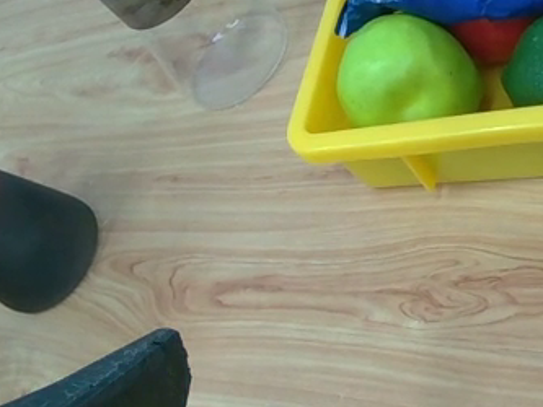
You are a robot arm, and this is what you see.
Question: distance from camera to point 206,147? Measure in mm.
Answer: 504 mm

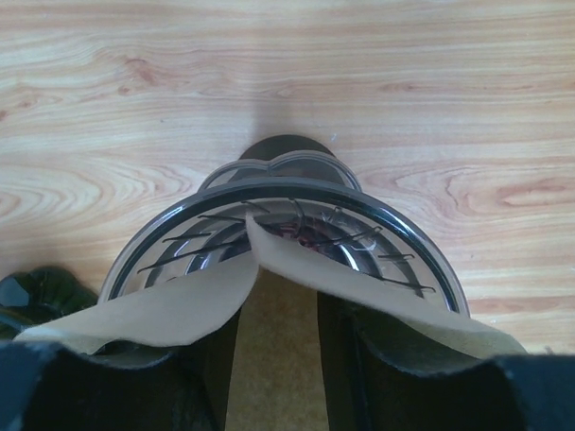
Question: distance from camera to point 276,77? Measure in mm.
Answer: 289 mm

